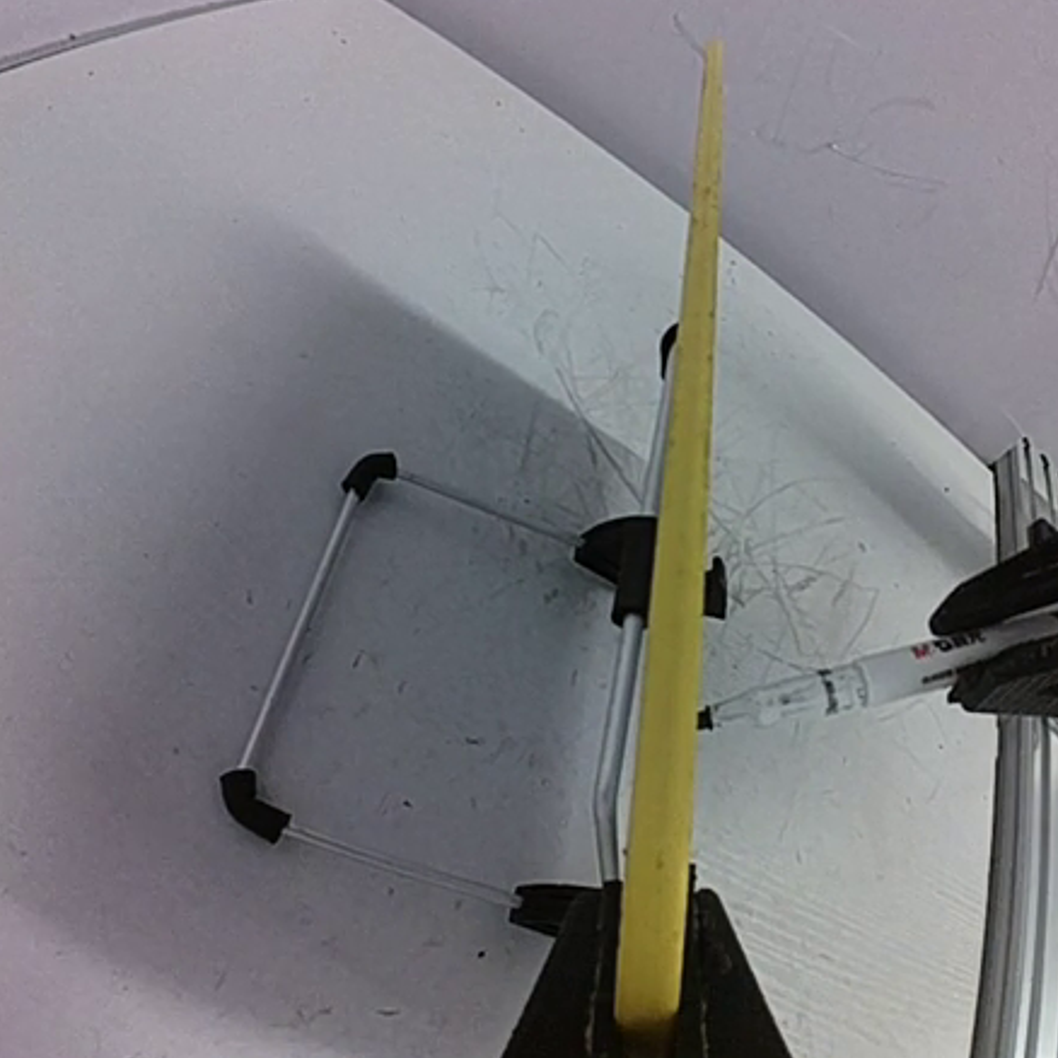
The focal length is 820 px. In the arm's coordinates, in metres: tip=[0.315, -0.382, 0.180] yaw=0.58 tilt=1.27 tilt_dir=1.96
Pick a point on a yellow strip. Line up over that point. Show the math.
Yellow strip: pixel (655, 902)
Where the gripper would land: (346, 1022)
Offset right in the image ≈ -0.014 m (as if seen from straight overhead; perspective puts the point's pixel right of the landing spot)
Offset up in the image ≈ -0.006 m (as if seen from straight overhead; perspective puts the point's pixel above the landing spot)
Image right, in the arm's axes = (cos(yaw), sin(yaw)) = (cos(0.58), sin(0.58)) = (0.836, 0.548)
Image up, in the arm's axes = (-sin(yaw), cos(yaw)) = (-0.548, 0.836)
Move = offset right · image right + offset up · image up = -0.014 · (0.836, 0.548) + (-0.006) · (-0.548, 0.836) = (-0.008, -0.013) m
New position = tip + move = (0.315, -0.382) + (-0.008, -0.013) = (0.307, -0.395) m
Distance to move = √((-0.008)² + (-0.013)²) = 0.015 m
Lined up already (within 0.02 m)? 0.015 < 0.02, so yes
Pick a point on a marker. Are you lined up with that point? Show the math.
Marker: pixel (897, 672)
Where the gripper would land: (346, 1022)
Offset right in the image ≈ 0.053 m
Offset up in the image ≈ 0.052 m
Image right, in the arm's axes = (cos(yaw), sin(yaw)) = (cos(0.58), sin(0.58)) = (0.836, 0.548)
Image up, in the arm's axes = (-sin(yaw), cos(yaw)) = (-0.548, 0.836)
Move = offset right · image right + offset up · image up = 0.053 · (0.836, 0.548) + 0.052 · (-0.548, 0.836) = (0.016, 0.073) m
New position = tip + move = (0.315, -0.382) + (0.016, 0.073) = (0.331, -0.309) m
Distance to move = √(0.016² + 0.073²) = 0.075 m
Lined up (within 0.02 m)? 0.075 ≥ 0.02, so no
